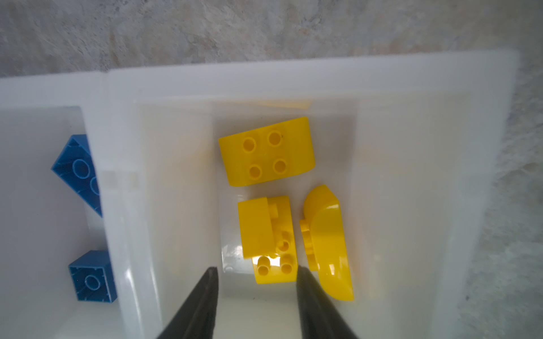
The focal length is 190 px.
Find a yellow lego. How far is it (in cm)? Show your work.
Position in the image: (266, 230)
Edges: (262, 198), (273, 282)
Size in pixels = sqrt((273 - 262)**2 + (282 - 198)**2) = 85 px
Actual size ~ 5.9 cm
Depth = focal length * actual size / size in pixels = 190 * 5.9 / 85 = 13.2 cm
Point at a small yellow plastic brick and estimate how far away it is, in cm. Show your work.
Position in the image: (268, 153)
Edges: (224, 164), (311, 143)
Size in pixels = sqrt((311 - 224)**2 + (164 - 143)**2) = 89 px
Actual size ~ 5.8 cm
Depth = focal length * actual size / size in pixels = 190 * 5.8 / 89 = 12.4 cm
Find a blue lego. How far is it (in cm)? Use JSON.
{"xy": [91, 272], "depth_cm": 15.4}
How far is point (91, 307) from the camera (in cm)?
16.2
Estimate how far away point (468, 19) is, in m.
0.111
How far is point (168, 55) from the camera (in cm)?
13.5
